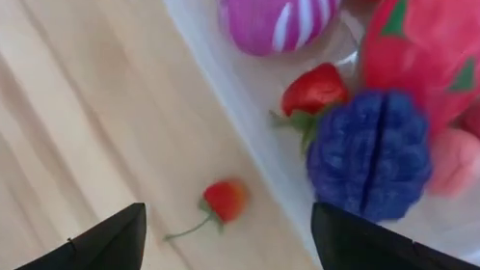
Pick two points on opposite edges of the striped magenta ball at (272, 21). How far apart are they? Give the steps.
Actual size: about 4.8 cm
Edges: (219, 21), (329, 21)
Size in pixels = 329 - 219 = 110 px
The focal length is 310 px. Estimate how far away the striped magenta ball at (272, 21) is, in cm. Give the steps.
Distance from the camera = focal length * actual size / size in pixels = 310 * 4.8 / 110 = 13.5 cm
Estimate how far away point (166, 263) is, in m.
0.23
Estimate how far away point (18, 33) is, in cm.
24.5
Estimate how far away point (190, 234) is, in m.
0.22
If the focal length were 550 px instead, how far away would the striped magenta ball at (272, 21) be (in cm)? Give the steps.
Distance from the camera = focal length * actual size / size in pixels = 550 * 4.8 / 110 = 24.0 cm
